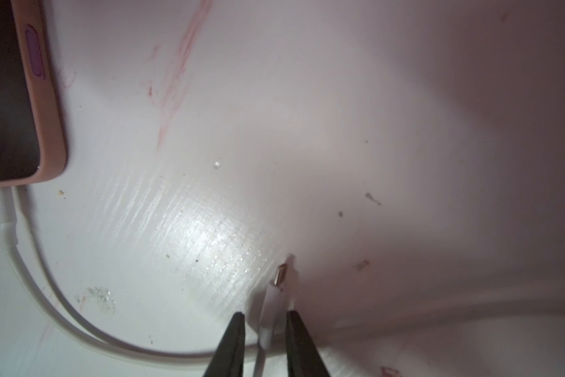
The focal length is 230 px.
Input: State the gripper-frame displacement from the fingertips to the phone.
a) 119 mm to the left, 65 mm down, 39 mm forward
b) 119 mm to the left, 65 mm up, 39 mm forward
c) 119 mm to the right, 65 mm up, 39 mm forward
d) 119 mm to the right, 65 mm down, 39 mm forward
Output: b) 119 mm to the left, 65 mm up, 39 mm forward
